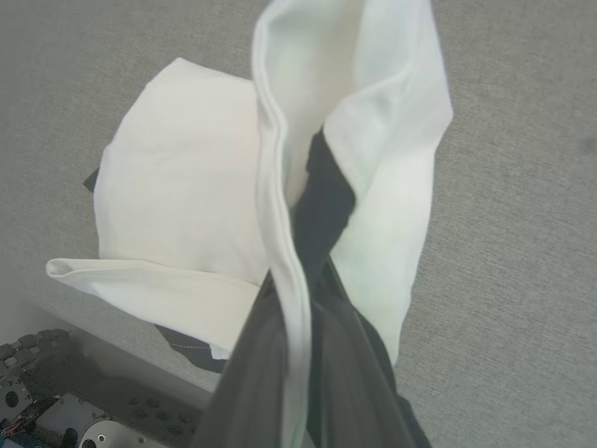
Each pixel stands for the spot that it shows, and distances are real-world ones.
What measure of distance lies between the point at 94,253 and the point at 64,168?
0.242ft

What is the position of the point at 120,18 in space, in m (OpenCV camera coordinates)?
(-0.145, -0.167, 0.239)

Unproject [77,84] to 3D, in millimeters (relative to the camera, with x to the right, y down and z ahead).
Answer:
(-180, -114, 239)

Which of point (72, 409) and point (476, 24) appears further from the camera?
point (72, 409)

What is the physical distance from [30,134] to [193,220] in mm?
180

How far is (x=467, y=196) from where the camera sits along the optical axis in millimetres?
199

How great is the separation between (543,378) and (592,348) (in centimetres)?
3.5

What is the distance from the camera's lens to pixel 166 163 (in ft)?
0.66

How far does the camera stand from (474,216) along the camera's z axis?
19.7 cm

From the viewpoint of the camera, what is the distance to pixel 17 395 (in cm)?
44.4

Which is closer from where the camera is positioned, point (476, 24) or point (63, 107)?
point (476, 24)

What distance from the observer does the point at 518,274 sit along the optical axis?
0.631 feet

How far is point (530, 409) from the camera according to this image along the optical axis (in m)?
0.19

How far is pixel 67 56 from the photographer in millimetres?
242

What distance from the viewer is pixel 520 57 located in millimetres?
207

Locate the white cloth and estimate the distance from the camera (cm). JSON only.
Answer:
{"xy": [178, 187], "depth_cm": 20.0}

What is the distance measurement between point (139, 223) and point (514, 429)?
27.8 centimetres

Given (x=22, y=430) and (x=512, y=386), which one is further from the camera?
(x=22, y=430)
